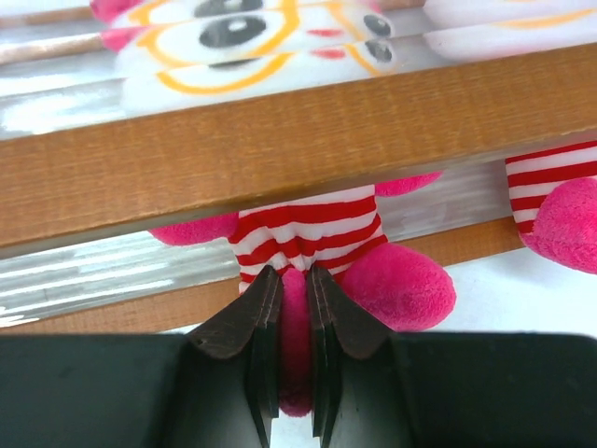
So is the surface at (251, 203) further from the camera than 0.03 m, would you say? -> Yep.
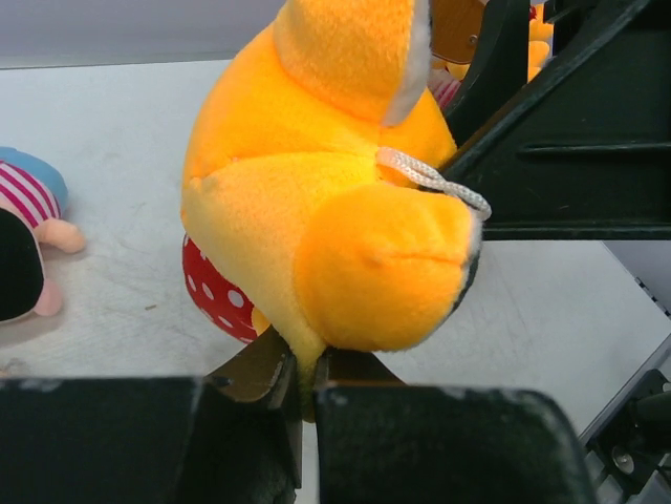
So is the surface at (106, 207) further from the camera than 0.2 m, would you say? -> Yep.
